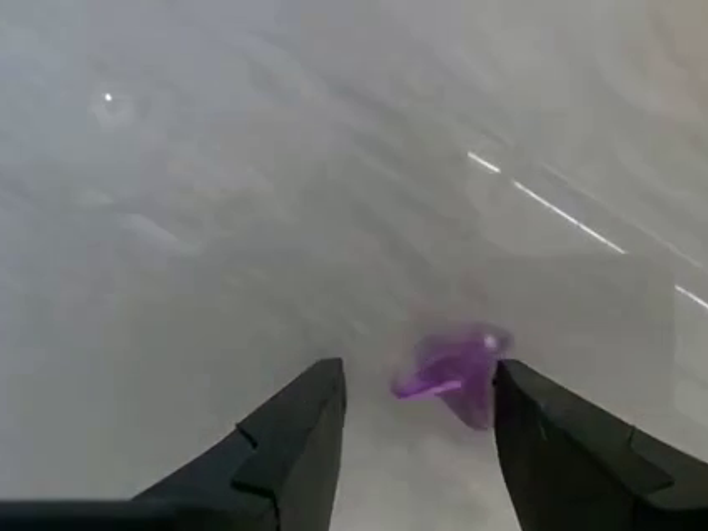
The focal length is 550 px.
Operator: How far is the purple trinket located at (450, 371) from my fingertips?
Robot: 0.2 in, roughly.
